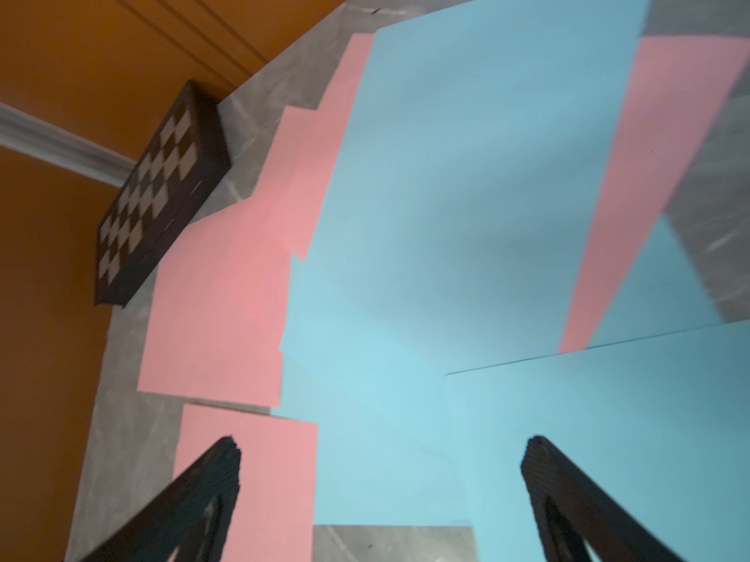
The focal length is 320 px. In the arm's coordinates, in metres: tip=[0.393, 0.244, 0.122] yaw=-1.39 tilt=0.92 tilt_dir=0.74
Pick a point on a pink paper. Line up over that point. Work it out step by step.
Pink paper: pixel (686, 71)
Going straight down, the gripper lands at: (491, 416)
Error right in the image ≈ 0.113 m
Error up in the image ≈ 0.162 m
Image right, in the arm's axes = (cos(yaw), sin(yaw)) = (cos(-1.39), sin(-1.39)) = (0.180, -0.984)
Image up, in the arm's axes = (-sin(yaw), cos(yaw)) = (0.984, 0.180)
Move = error right × image right + error up × image up = 0.113 × (0.180, -0.984) + 0.162 × (0.984, 0.180) = (0.180, -0.082) m
New position = tip + move = (0.393, 0.244) + (0.180, -0.082) = (0.573, 0.162) m
Length of the move = √(0.180² + (-0.082)²) = 0.198 m
Lined up before the move (within 0.02 m)? 0.198 ≥ 0.02, so no
